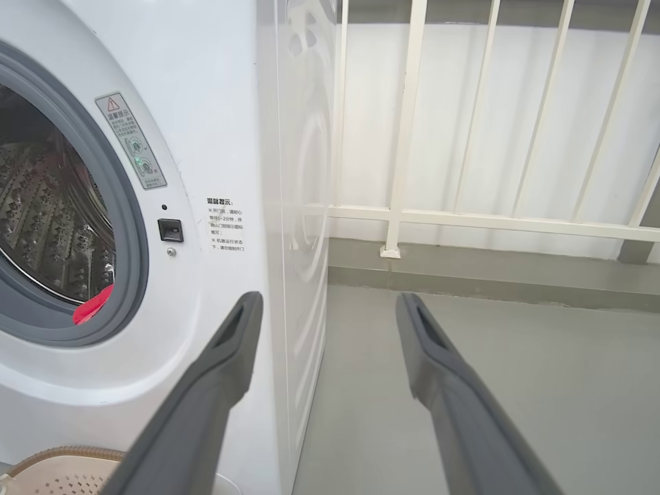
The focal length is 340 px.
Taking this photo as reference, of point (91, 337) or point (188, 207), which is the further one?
point (91, 337)

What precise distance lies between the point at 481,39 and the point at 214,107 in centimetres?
113.1

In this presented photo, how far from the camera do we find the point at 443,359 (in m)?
0.079

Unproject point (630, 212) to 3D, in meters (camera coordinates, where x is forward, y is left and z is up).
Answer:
(1.229, -1.078, 0.127)

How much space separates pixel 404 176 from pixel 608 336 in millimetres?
789

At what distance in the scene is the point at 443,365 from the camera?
77mm

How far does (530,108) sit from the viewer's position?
1.136 meters

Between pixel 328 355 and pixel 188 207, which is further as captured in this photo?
pixel 328 355

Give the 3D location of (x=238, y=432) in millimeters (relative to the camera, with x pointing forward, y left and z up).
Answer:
(395, 114, -229)

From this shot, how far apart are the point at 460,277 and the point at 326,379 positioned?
2.072ft

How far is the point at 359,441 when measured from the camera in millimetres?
642

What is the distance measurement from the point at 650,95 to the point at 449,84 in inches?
25.27

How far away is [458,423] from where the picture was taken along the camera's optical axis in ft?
0.213

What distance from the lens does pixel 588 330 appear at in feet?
3.342

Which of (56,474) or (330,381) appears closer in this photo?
(56,474)

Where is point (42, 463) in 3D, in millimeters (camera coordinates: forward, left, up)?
(426, 408, -306)

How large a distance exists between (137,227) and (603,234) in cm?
141.8

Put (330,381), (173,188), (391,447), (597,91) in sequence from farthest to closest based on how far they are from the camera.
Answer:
(597,91) → (330,381) → (391,447) → (173,188)

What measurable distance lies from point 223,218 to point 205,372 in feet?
0.765

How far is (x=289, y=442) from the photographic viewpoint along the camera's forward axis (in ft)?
1.532

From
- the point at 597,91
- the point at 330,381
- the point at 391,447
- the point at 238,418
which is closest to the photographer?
the point at 238,418

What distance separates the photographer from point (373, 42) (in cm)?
112.4

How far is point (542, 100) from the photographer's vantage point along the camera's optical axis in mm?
1079
